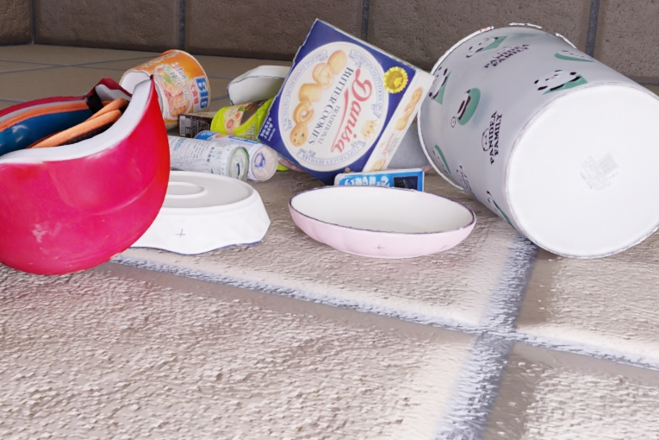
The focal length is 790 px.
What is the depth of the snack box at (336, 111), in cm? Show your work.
Edges: (375, 46), (311, 175)
Actual size ≈ 18.5 cm
Apparent size = √((375 - 311)² + (175 - 46)²) = 144 px
Distance from the camera = focal length × actual size / apparent size = 790 × 18.5 / 144 = 101.5 cm
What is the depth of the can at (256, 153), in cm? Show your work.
Edges: (204, 130), (267, 179)
Actual size ≈ 11.4 cm
Apparent size = √((267 - 204)² + (179 - 130)²) = 80 px
Distance from the camera = focal length × actual size / apparent size = 790 × 11.4 / 80 = 112.6 cm
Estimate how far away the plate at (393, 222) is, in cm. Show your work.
Edges: (292, 219), (475, 226)
Actual size ≈ 19.3 cm
Apparent size = √((475 - 292)² + (226 - 219)²) = 183 px
Distance from the camera = focal length × actual size / apparent size = 790 × 19.3 / 183 = 83.3 cm
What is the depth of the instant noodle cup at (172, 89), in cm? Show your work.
Edges: (126, 91), (190, 53)
Actual size ≈ 13.6 cm
Apparent size = √((190 - 126)² + (91 - 53)²) = 74 px
Distance from the camera = focal length × actual size / apparent size = 790 × 13.6 / 74 = 145.2 cm
